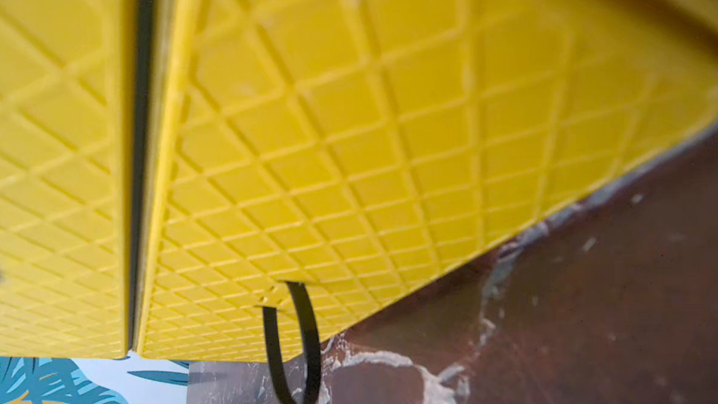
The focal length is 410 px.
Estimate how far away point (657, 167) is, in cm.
6.6
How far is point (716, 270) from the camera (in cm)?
5.8
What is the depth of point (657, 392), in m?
0.063
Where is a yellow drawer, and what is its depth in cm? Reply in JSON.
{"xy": [433, 61], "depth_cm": 4.6}
